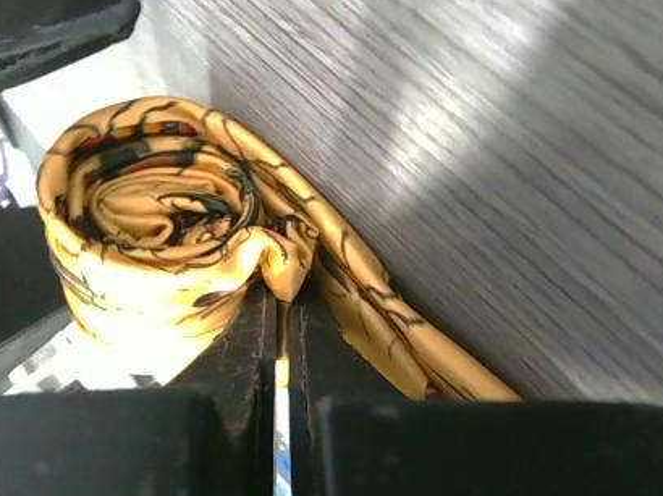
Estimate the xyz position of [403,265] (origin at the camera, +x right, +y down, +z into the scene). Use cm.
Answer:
(1.3, 0.3, 11.8)

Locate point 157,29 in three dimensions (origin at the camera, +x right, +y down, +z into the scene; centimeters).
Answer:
(-4.0, -5.0, 14.2)

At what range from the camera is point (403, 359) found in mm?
119

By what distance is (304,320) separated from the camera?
0.383ft

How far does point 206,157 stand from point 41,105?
0.220m

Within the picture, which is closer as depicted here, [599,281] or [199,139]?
[599,281]

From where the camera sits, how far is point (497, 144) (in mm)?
80

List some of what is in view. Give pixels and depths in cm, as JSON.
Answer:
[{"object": "roll", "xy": [162, 218], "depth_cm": 13.1}]

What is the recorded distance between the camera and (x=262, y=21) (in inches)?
4.11

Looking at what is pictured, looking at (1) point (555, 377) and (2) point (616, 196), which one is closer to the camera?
(2) point (616, 196)

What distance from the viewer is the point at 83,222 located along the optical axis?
12.6 centimetres

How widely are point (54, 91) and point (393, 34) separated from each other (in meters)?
0.233

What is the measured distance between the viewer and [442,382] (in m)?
0.115

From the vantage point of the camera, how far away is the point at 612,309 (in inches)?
3.24

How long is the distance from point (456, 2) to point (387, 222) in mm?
49

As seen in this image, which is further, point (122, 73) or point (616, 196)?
point (122, 73)

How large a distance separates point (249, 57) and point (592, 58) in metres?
0.069

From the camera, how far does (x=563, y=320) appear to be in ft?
0.300
